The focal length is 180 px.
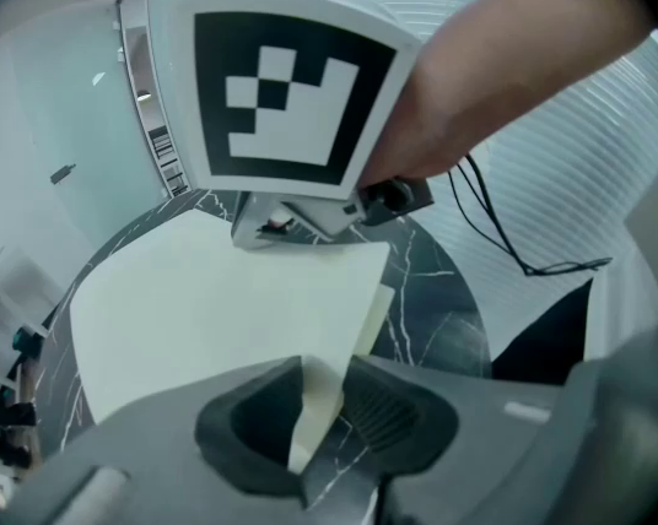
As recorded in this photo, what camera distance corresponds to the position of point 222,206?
372 mm

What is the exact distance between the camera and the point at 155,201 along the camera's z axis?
52.56 inches

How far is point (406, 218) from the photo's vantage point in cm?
33.4

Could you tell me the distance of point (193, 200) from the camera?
40.4 centimetres

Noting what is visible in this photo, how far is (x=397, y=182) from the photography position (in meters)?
0.129

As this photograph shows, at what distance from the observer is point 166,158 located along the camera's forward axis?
1431 mm

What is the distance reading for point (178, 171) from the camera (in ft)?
5.407

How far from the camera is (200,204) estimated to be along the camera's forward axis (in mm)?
387

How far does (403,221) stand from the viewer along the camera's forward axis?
0.327 metres
